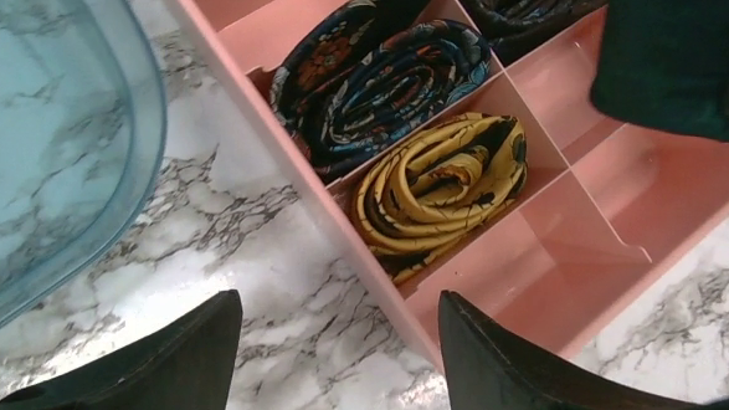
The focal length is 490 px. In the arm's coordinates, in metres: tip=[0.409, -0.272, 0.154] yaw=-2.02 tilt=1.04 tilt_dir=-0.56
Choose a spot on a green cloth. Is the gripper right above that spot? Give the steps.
Green cloth: at (678, 25)
Going straight down, the gripper lands at: (301, 309)
Gap right in the image ≈ 0.095 m
Gap up in the image ≈ 0.080 m
Image right, in the arm's axes = (cos(yaw), sin(yaw)) = (cos(-2.02), sin(-2.02)) = (-0.434, -0.901)
Image up, in the arm's axes = (-sin(yaw), cos(yaw)) = (0.901, -0.434)
Move = gap right * image right + gap up * image up = 0.095 * (-0.434, -0.901) + 0.080 * (0.901, -0.434) = (0.031, -0.120) m
New position = tip + move = (0.409, -0.272) + (0.031, -0.120) = (0.440, -0.392) m
Distance to move = sqrt(0.031^2 + (-0.120)^2) = 0.124 m
Lined up (within 0.02 m)? 0.124 >= 0.02, so no
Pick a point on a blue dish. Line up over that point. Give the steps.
Blue dish: at (62, 102)
Going straight down, the gripper lands at: (301, 309)
Gap right in the image ≈ -0.133 m
Gap up in the image ≈ 0.110 m
Image right, in the arm's axes = (cos(yaw), sin(yaw)) = (cos(-2.02), sin(-2.02)) = (-0.434, -0.901)
Image up, in the arm's axes = (-sin(yaw), cos(yaw)) = (0.901, -0.434)
Move = gap right * image right + gap up * image up = -0.133 * (-0.434, -0.901) + 0.110 * (0.901, -0.434) = (0.157, 0.072) m
New position = tip + move = (0.409, -0.272) + (0.157, 0.072) = (0.566, -0.200) m
Distance to move = sqrt(0.157^2 + 0.072^2) = 0.173 m
Lined up already (within 0.02 m)? 0.173 >= 0.02, so no
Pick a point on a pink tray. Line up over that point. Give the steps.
Pink tray: at (620, 198)
Going straight down, the gripper lands at: (301, 309)
Gap right in the image ≈ 0.209 m
Gap up in the image ≈ 0.073 m
Image right, in the arm's axes = (cos(yaw), sin(yaw)) = (cos(-2.02), sin(-2.02)) = (-0.434, -0.901)
Image up, in the arm's axes = (-sin(yaw), cos(yaw)) = (0.901, -0.434)
Move = gap right * image right + gap up * image up = 0.209 * (-0.434, -0.901) + 0.073 * (0.901, -0.434) = (-0.025, -0.220) m
New position = tip + move = (0.409, -0.272) + (-0.025, -0.220) = (0.384, -0.492) m
Distance to move = sqrt((-0.025)^2 + (-0.220)^2) = 0.221 m
Lined up already (within 0.02 m)? 0.221 >= 0.02, so no
